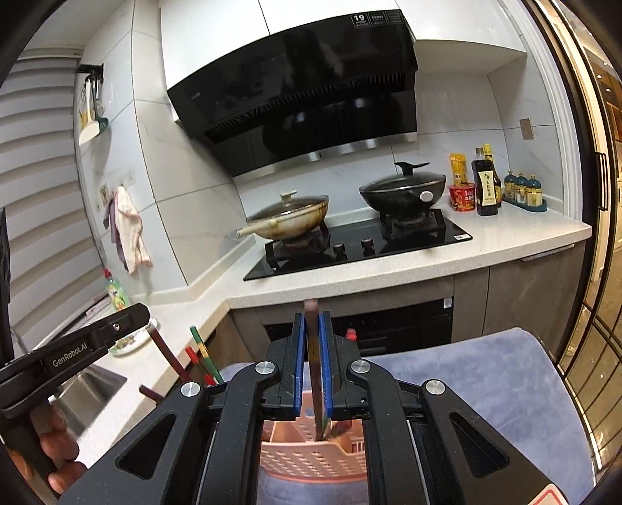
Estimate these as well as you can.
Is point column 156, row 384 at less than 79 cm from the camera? yes
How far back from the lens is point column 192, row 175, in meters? The depth is 0.832 m.
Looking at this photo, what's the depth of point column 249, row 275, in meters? Around 0.825 m.
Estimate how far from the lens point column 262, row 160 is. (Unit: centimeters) Maybe 102.3 cm.
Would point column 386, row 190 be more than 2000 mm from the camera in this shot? no
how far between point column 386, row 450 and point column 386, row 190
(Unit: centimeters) Around 74.9 cm, point to point.
